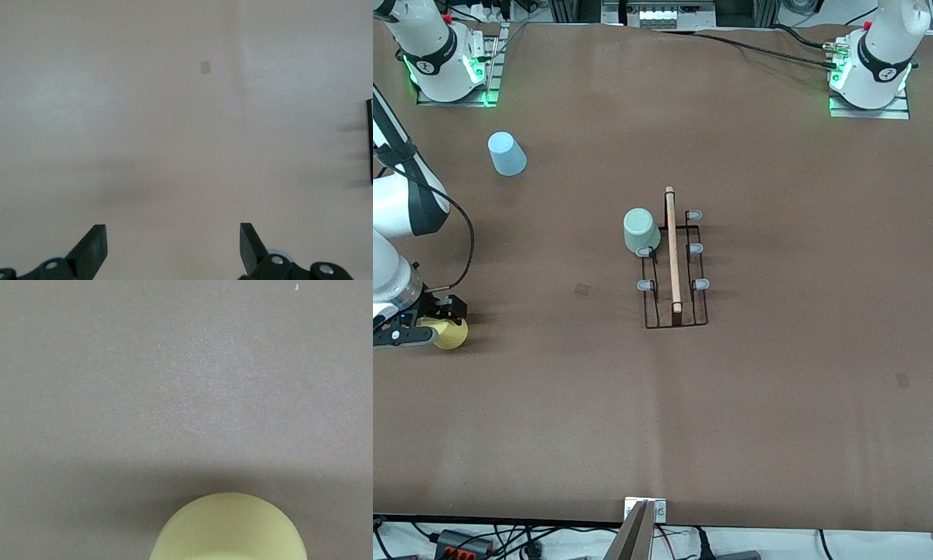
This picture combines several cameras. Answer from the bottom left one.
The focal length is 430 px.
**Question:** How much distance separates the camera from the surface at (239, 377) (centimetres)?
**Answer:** Its depth is about 20.4 centimetres.

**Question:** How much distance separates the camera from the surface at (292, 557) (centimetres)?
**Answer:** Its depth is about 14.4 centimetres.

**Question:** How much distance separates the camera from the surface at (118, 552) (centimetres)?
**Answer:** Its depth is about 20.6 centimetres.

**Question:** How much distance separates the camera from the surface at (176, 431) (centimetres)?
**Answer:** Its depth is about 20.7 centimetres.

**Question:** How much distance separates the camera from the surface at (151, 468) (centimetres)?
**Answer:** Its depth is about 20.7 centimetres.

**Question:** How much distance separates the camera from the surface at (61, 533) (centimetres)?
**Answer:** Its depth is about 21.0 centimetres.

